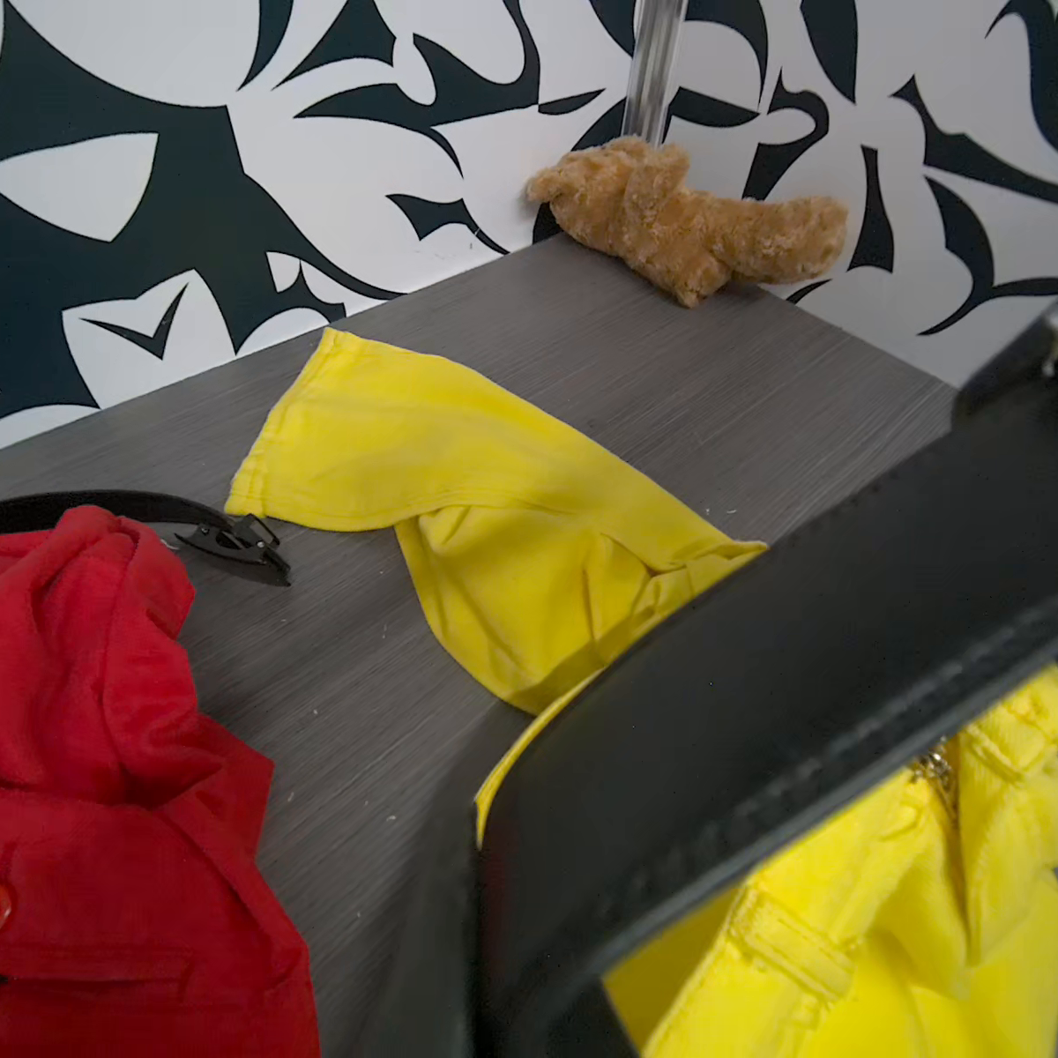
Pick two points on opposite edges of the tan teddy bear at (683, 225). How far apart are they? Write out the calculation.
Physical span ~ 30.9 cm
Opposite edges: (535, 174), (819, 273)
Span in the image = sqrt((819 - 535)**2 + (273 - 174)**2) = 301 px
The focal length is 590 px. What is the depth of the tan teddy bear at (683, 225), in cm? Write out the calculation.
Depth = focal length * physical span / span in the image = 590 * 30.9 / 301 = 60.6 cm
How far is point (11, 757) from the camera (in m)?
0.217
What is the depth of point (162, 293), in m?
0.505
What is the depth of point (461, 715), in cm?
33.3
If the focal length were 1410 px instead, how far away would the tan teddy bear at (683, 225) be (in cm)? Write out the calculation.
Depth = focal length * physical span / span in the image = 1410 * 30.9 / 301 = 144.7 cm
